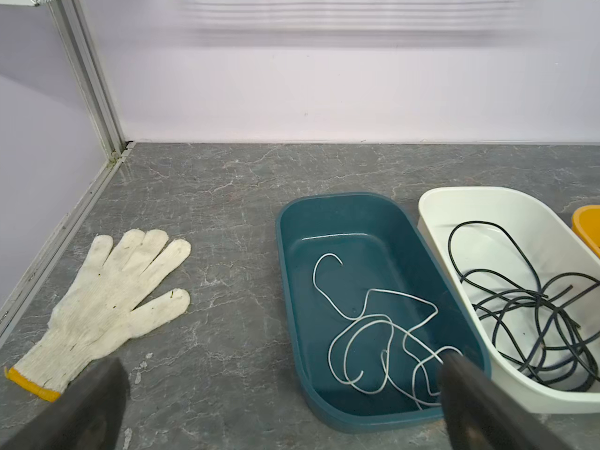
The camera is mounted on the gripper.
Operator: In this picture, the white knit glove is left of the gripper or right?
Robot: Left.
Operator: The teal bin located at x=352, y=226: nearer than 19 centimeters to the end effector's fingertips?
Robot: Nope.
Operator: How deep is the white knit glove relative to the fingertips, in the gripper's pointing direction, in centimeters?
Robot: 19.9 centimeters.
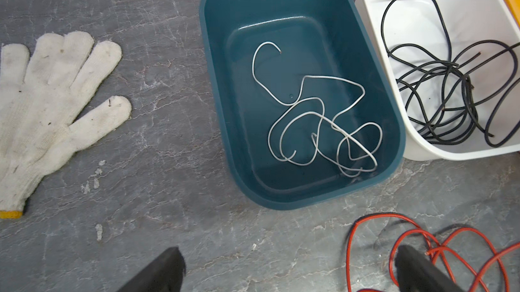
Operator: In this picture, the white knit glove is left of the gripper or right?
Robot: Left.
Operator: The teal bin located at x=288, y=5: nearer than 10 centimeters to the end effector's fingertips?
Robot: Nope.
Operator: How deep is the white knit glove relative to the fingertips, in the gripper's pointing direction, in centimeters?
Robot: 15.2 centimeters.
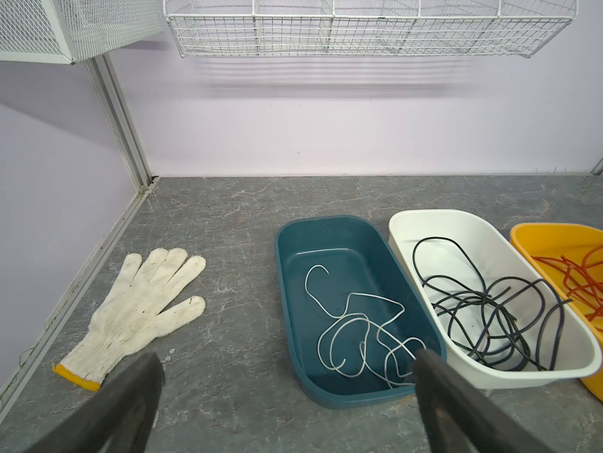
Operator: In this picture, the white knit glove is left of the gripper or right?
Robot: Left.
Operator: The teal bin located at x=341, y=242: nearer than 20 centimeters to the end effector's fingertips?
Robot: Nope.
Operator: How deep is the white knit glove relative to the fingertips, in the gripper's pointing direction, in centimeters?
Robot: 19.6 centimeters.
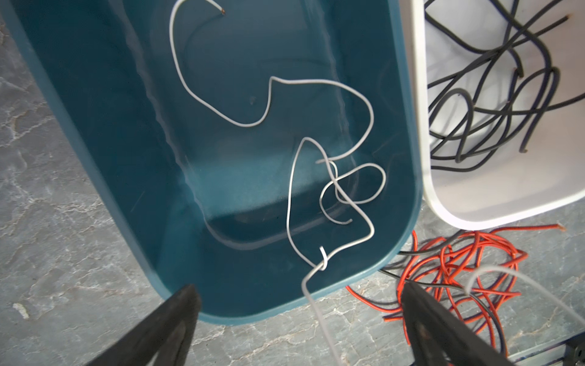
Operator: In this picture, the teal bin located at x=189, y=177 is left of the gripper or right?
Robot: Left.
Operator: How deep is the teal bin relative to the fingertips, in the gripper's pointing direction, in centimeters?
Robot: 8.4 centimeters.
